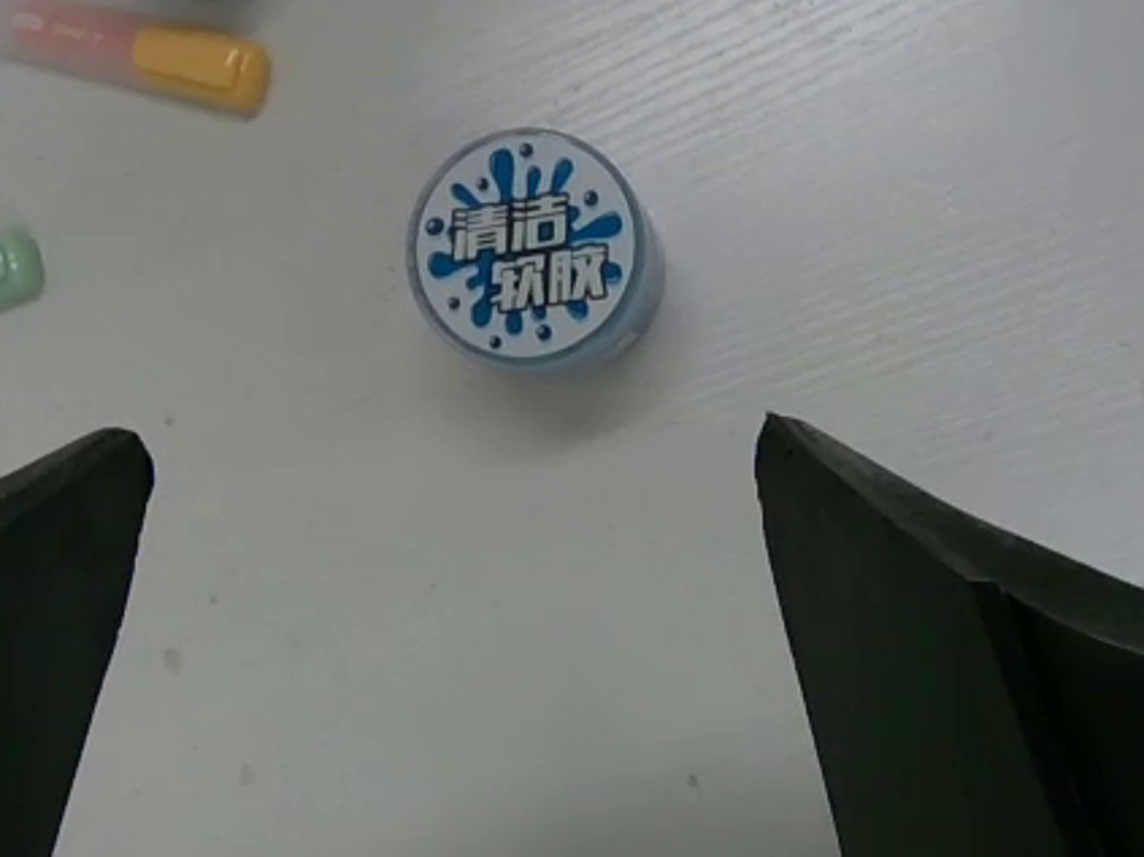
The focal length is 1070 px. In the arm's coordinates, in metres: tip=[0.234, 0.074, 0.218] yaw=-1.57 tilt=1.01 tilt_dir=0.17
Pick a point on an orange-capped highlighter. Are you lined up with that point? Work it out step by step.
Orange-capped highlighter: at (98, 44)
Where the gripper would land, going straight down: (628, 437)
Error right in the picture ~ -0.182 m
Error up in the picture ~ 0.139 m
Picture right, in the arm's axes = (cos(yaw), sin(yaw)) = (cos(-1.57), sin(-1.57)) = (0.001, -1.000)
Picture up, in the arm's axes = (-sin(yaw), cos(yaw)) = (1.000, 0.001)
Move = error right * picture right + error up * picture up = -0.182 * (0.001, -1.000) + 0.139 * (1.000, 0.001) = (0.139, 0.182) m
Goal = tip + move = (0.234, 0.074) + (0.139, 0.182) = (0.373, 0.256) m
Distance to move = sqrt(0.139**2 + 0.182**2) = 0.229 m
Lined up (within 0.02 m)? 0.229 >= 0.02, so no
